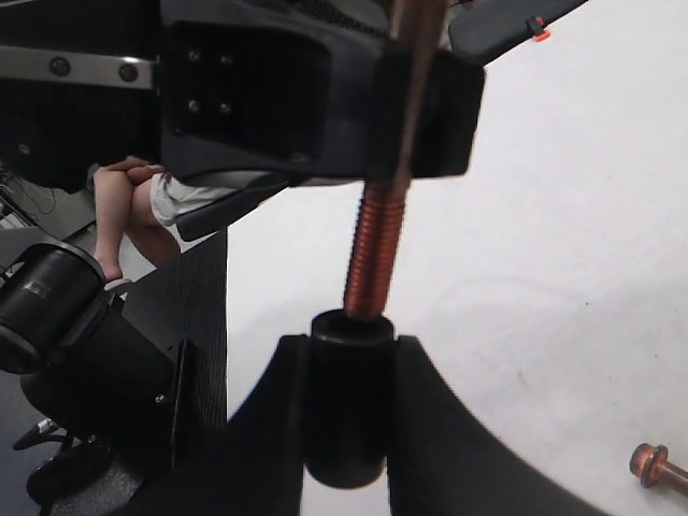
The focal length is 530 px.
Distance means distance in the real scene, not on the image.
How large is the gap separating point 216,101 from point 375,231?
0.173ft

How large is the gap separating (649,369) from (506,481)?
0.24 meters

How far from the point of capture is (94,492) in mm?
421

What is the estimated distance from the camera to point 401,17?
0.09 metres

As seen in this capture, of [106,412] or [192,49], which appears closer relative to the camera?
[192,49]

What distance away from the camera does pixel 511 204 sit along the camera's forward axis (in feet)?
1.40

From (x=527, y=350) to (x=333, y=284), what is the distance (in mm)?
197

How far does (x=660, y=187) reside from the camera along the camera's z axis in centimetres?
35.9

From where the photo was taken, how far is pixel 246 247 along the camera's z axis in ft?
2.01

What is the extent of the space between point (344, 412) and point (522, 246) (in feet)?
1.00

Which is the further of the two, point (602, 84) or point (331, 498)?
point (602, 84)

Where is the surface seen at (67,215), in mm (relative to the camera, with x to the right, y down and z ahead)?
(-1638, -108, 3078)

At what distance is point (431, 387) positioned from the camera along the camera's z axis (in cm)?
9.8

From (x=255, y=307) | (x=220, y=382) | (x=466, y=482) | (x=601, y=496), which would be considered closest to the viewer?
(x=466, y=482)

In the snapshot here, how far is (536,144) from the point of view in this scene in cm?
47.1

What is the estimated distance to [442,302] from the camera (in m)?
0.38

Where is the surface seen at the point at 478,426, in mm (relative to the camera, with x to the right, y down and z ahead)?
(21, 31, 86)

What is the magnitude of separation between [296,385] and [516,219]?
13.48 inches

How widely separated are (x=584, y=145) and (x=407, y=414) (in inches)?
15.76

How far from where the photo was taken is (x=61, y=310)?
41.6 cm

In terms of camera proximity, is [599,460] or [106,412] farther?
[106,412]

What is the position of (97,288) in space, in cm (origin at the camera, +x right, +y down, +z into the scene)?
(-21.0, 4.5, 44.2)

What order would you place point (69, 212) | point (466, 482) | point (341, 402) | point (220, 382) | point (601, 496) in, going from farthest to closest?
point (69, 212) > point (220, 382) > point (601, 496) > point (341, 402) > point (466, 482)
